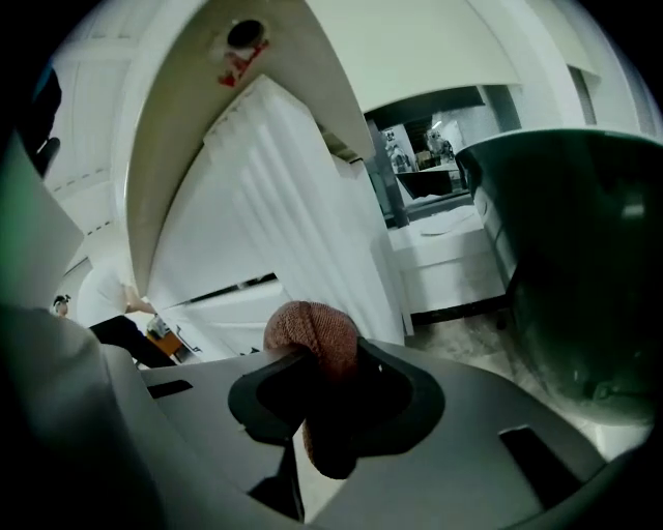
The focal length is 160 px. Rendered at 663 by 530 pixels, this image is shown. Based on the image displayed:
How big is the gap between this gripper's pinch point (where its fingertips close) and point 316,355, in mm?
16

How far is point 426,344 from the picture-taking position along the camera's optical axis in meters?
0.605

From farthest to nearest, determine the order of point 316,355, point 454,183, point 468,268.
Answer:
1. point 454,183
2. point 468,268
3. point 316,355

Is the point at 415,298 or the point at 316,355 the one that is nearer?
the point at 316,355

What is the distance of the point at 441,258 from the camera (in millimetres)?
521

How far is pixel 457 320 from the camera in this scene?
614 millimetres

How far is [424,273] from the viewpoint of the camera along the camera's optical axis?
1.886 feet

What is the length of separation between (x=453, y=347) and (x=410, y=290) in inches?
12.40

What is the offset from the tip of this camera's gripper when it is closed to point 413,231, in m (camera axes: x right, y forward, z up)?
(0.344, 0.532, 0.194)

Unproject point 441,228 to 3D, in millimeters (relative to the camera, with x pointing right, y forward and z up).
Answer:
(411, 540, 138)

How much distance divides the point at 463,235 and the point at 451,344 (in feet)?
1.500

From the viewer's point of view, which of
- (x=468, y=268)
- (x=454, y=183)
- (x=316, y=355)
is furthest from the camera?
(x=454, y=183)

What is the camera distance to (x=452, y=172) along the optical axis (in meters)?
0.852

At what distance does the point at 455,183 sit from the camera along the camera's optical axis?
34.15 inches

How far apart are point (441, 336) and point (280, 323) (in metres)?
0.770

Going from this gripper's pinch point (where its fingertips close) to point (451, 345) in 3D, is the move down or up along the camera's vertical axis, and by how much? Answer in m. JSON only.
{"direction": "down", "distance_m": 0.298}

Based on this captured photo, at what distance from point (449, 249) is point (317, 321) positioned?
1.919 feet

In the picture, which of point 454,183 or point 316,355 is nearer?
point 316,355

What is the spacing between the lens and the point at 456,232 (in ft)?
1.553

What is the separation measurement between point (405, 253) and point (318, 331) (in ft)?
1.783

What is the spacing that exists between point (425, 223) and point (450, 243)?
0.667ft

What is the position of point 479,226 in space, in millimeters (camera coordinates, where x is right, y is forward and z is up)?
(502, 433, 132)

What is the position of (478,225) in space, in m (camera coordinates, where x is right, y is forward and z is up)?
(0.506, 0.441, 0.138)

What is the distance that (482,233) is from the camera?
42.1 centimetres

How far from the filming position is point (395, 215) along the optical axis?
0.736 metres
